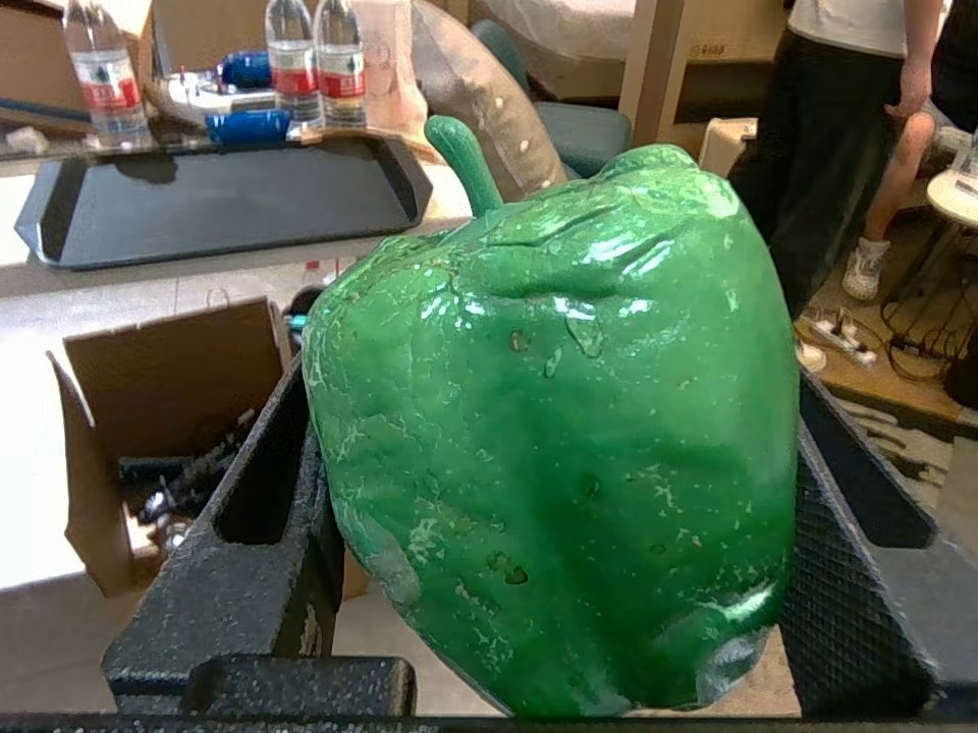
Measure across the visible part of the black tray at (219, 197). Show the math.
Actual size ≈ 43.0 cm
Edge pixels: (17, 220), (423, 175)
Apparent size = √((423 − 17)² + (220 − 175)²) = 408 px
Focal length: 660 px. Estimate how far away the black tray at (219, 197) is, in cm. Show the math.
Distance = focal length × actual size ÷ apparent size = 660 × 43.0 ÷ 408 = 69.6 cm
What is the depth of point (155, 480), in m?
1.42
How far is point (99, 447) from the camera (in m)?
1.35
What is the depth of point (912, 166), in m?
2.18
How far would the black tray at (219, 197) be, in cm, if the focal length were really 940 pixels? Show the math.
Distance = focal length × actual size ÷ apparent size = 940 × 43.0 ÷ 408 = 99.1 cm
